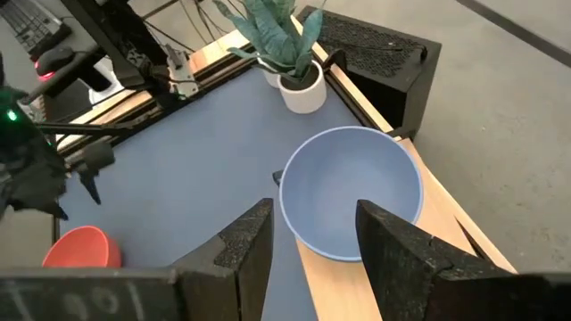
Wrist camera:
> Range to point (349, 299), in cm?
34.3
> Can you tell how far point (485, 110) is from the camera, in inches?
57.4
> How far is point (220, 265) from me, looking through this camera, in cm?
6.0
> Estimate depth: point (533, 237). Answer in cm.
114.1
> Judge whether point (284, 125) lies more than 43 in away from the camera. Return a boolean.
false
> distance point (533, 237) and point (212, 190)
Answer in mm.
1275
